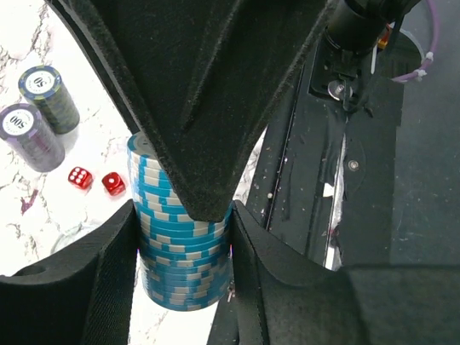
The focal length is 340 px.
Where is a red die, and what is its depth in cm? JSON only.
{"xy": [81, 178], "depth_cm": 32.8}
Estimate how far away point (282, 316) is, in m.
0.059
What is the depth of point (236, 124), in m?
0.099
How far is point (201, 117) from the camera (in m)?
0.093
